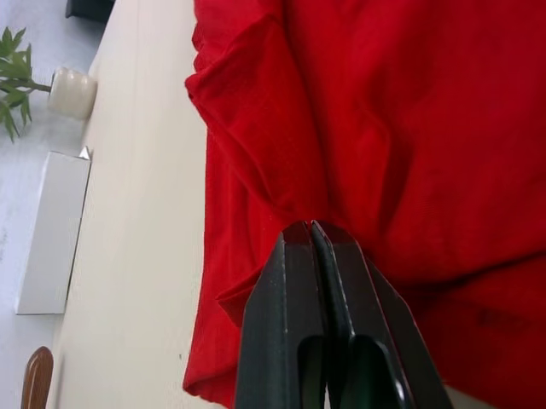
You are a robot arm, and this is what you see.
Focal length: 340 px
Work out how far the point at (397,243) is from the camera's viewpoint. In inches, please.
About 3.3 inches.

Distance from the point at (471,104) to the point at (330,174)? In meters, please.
About 0.042 meters.

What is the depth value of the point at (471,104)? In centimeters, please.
About 8.1 centimeters.

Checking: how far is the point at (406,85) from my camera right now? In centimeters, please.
About 8.8 centimeters.

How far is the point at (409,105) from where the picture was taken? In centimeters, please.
About 8.7 centimeters.

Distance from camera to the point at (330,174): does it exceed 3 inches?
Yes.

